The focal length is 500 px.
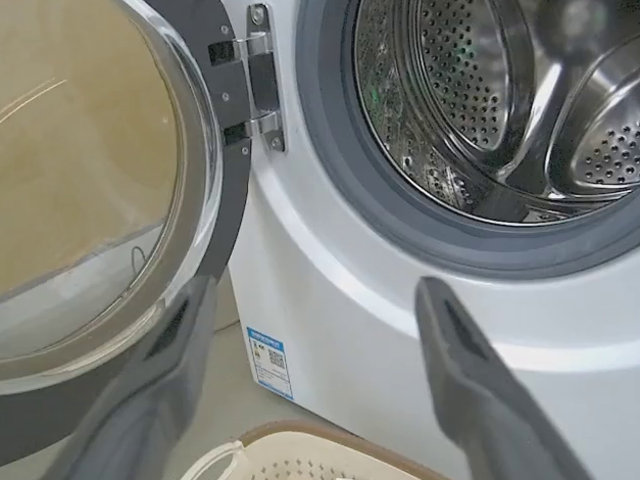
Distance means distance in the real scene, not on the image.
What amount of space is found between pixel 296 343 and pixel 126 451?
582 mm

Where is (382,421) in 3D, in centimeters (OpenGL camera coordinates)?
(7.7, -22.1, -60.4)

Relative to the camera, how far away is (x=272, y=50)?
0.483 m

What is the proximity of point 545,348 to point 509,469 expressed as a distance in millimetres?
418

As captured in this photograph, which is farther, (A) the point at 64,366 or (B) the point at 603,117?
(B) the point at 603,117

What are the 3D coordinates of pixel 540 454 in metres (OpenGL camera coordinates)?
(0.030, -0.029, -0.067)

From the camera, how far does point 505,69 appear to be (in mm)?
730

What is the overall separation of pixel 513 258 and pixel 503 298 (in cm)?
4.1

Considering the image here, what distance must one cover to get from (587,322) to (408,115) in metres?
0.483

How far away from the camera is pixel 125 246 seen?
46.6cm

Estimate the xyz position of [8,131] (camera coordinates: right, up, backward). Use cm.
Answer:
(-24.1, 8.4, -38.4)

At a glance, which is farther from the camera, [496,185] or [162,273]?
[496,185]

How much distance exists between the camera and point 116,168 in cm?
44.3

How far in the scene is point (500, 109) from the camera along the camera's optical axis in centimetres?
75.7

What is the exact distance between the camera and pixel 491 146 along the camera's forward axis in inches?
31.08

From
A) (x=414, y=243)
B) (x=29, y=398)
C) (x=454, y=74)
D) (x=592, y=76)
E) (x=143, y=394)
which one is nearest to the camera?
(x=143, y=394)

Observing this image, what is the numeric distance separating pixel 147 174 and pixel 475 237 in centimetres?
30.7

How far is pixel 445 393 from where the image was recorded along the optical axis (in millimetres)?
85

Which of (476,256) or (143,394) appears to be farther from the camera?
(476,256)

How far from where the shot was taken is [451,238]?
47.4cm

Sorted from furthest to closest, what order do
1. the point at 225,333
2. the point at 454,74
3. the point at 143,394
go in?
the point at 225,333, the point at 454,74, the point at 143,394

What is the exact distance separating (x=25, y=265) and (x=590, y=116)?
2.284 feet

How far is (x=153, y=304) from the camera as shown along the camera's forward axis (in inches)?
18.78
